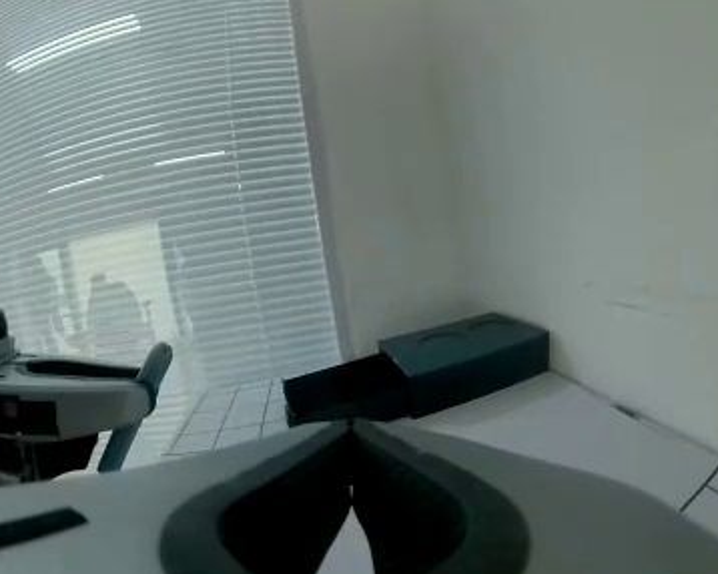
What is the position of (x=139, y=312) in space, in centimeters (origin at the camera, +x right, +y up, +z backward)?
(-45.7, -5.5, -54.9)

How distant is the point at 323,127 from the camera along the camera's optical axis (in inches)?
21.36

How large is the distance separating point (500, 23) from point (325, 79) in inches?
13.28

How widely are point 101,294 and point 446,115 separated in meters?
0.817

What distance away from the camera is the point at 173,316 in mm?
563

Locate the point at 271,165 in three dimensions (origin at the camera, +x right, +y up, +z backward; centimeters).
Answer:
(-17.3, 24.1, -56.4)

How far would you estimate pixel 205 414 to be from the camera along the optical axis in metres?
0.457

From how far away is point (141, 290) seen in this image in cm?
54.5

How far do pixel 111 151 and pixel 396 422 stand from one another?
741 mm

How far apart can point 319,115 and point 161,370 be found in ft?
1.774

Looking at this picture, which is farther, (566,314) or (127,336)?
(127,336)

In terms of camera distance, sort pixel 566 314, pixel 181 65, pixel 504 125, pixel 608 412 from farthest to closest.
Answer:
1. pixel 181 65
2. pixel 504 125
3. pixel 566 314
4. pixel 608 412

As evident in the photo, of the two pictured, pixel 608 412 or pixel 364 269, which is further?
pixel 364 269

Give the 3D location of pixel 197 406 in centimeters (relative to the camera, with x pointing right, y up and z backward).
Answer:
(-28.6, -21.4, -48.3)

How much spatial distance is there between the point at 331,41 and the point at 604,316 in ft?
2.239

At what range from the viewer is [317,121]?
0.542m

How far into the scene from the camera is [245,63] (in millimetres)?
523

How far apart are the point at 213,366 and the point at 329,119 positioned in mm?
553

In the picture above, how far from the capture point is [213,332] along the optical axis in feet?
1.907

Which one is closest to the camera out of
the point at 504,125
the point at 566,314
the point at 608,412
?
the point at 608,412

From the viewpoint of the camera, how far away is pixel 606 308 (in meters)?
0.307

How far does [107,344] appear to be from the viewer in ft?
1.778

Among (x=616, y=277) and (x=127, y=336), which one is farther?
(x=127, y=336)
